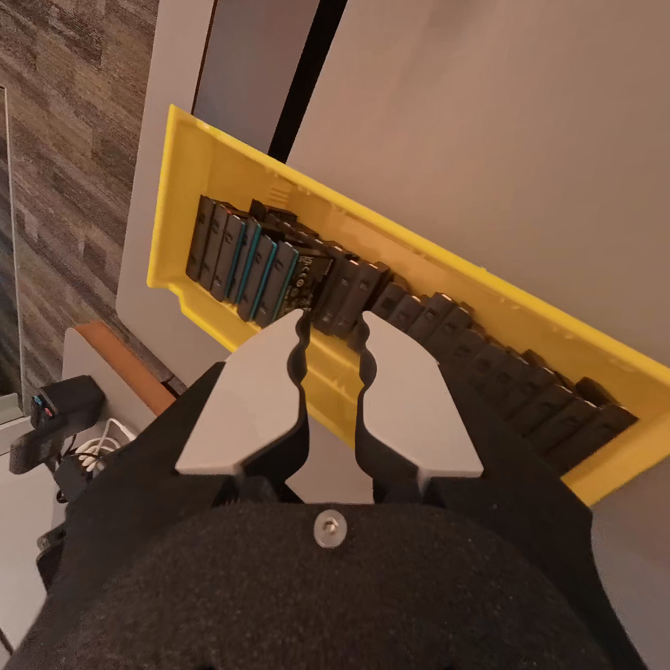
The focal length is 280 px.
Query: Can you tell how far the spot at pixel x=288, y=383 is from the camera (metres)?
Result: Somewhere near 0.08 m.
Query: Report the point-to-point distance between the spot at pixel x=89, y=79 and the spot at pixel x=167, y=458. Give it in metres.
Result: Roughly 2.03 m.
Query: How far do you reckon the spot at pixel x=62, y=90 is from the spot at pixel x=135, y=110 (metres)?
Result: I'd say 0.57 m.
